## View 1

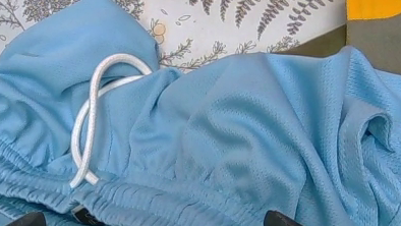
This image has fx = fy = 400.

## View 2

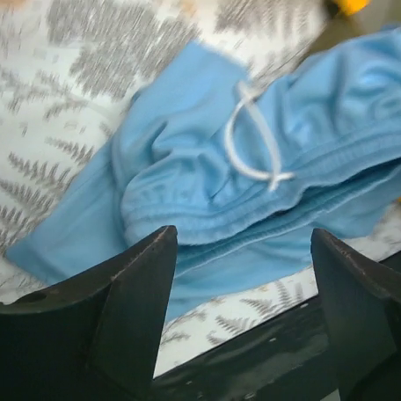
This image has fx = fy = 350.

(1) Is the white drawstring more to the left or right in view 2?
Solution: Right
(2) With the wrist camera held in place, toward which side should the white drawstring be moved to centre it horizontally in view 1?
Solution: Right
